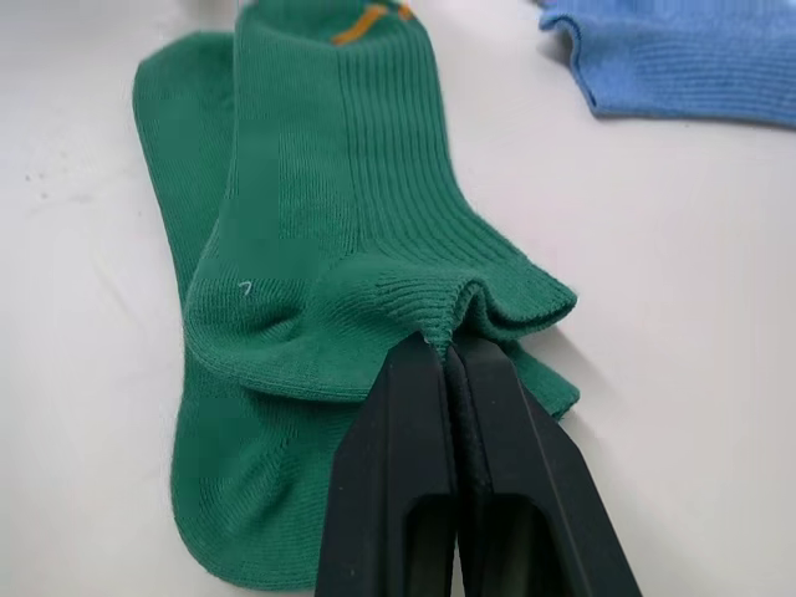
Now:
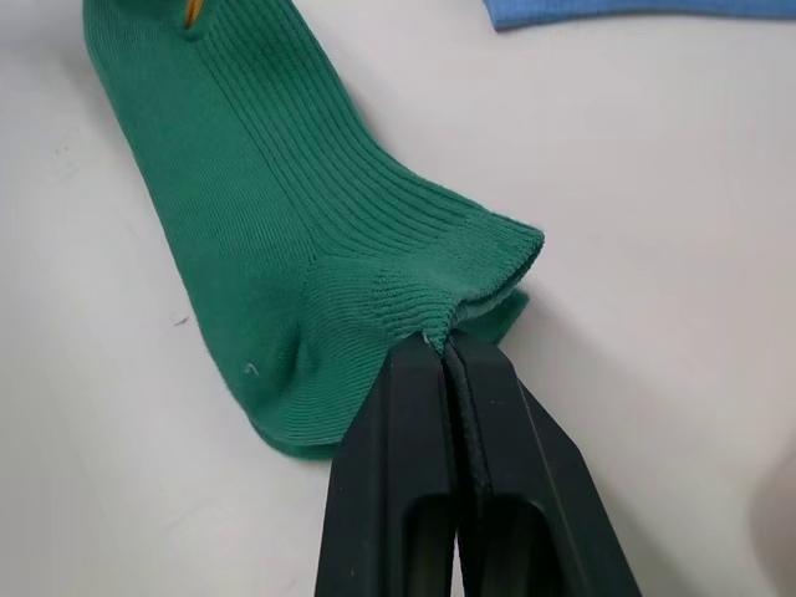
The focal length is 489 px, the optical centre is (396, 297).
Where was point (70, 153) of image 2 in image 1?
[48, 182]
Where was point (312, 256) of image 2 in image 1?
moved
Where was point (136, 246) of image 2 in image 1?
[125, 321]
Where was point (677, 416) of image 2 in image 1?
out of view
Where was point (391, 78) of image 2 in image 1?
[471, 151]
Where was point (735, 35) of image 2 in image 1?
out of view
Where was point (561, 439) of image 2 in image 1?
on the gripper
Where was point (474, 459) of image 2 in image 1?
on the gripper
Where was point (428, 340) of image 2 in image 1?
on the gripper
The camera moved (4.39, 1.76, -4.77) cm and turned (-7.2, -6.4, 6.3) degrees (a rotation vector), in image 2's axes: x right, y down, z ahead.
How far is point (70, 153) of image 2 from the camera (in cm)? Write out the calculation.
Same point in image 1: (48, 182)
Lens distortion: small
With the camera's turn undone = (48, 182) rotated by (7.2, 6.4, -6.3) degrees = (102, 161)
Disparity in x = 102 - 70 = 32 px
Pixels from centre = 102 - 396 = -294 px
Depth = (focal length · move right - pixels from centre · move ahead) / disparity = (489 · 4.39 - (-294) · (-4.77)) / 32 = (2146.71 - 1402.38) / 32 = 744.33 / 32 = 23.3 cm
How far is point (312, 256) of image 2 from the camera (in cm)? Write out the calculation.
Same point in image 1: it moved, so can't triangulate
Depth ≈ 15.8 cm
